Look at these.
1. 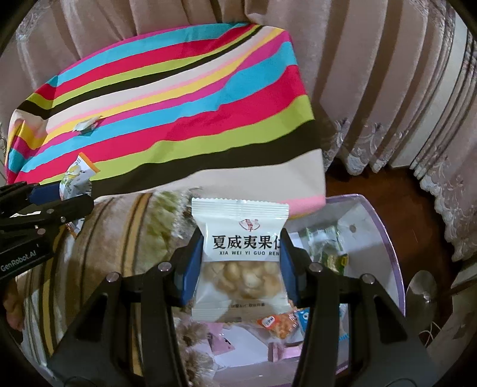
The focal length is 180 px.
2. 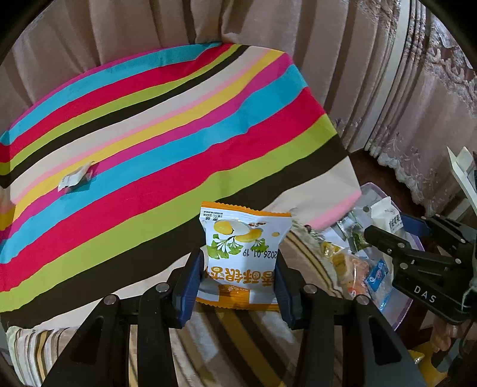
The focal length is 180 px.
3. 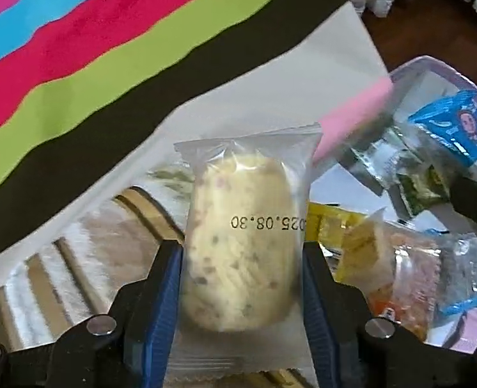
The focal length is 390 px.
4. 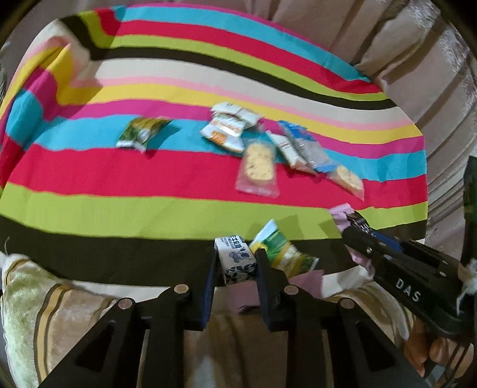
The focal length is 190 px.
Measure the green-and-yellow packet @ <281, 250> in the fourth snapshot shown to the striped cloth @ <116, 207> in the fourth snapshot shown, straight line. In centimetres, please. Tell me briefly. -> Straight line: 16.4 cm.
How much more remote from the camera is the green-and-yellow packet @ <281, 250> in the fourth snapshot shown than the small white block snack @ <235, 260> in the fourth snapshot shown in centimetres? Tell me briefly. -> 5.8 cm more distance.
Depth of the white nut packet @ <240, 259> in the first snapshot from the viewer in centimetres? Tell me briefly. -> That's 10.3 cm.
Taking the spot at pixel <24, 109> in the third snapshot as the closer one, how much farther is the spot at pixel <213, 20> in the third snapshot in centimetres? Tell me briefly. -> Around 4.8 cm deeper.
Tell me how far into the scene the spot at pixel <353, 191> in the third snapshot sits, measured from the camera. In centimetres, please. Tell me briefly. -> Approximately 40.6 cm.
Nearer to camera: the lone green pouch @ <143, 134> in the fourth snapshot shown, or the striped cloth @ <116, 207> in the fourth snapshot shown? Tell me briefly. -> Pretty sure it's the striped cloth.
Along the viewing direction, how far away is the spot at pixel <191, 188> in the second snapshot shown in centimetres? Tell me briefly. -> It's about 26.6 cm away.
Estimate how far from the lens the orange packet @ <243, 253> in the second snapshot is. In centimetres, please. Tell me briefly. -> Approximately 10.2 cm.
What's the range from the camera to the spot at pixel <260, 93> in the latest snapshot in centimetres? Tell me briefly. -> The camera is 35.9 cm from the spot at pixel <260, 93> in the latest snapshot.
